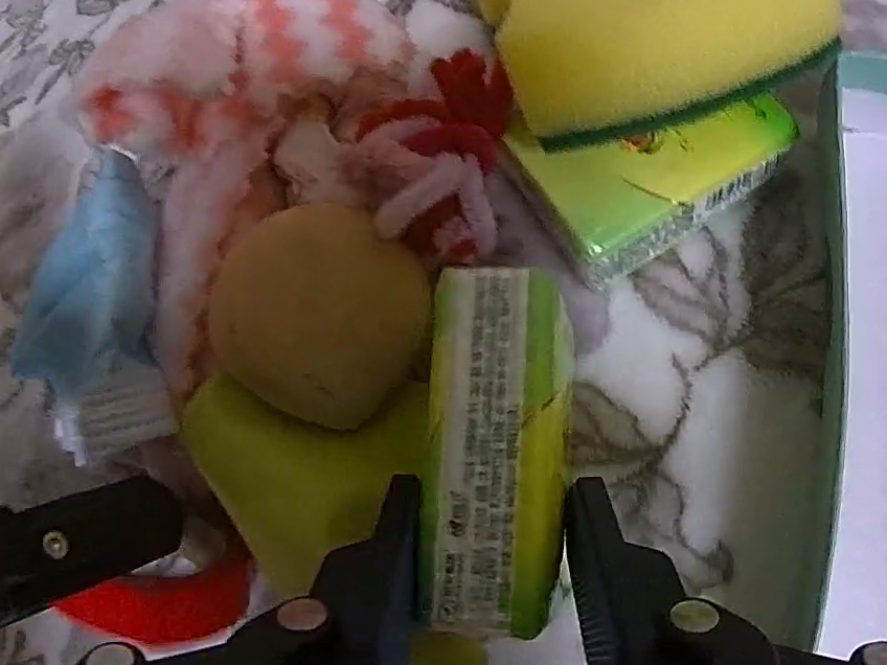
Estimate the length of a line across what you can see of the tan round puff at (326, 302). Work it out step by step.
Physical span ≈ 4.8 cm
Edges: (269, 405), (372, 221)
Span in pixels = √((372 - 269)² + (405 - 221)²) = 211 px
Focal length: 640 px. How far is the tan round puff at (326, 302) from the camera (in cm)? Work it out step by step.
Depth = focal length × physical span / span in pixels = 640 × 4.8 / 211 = 14.6 cm
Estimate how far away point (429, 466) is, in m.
0.107
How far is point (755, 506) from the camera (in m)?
0.134
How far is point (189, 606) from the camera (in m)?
0.134
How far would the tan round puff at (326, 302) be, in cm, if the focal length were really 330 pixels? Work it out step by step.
Depth = focal length × physical span / span in pixels = 330 × 4.8 / 211 = 7.5 cm
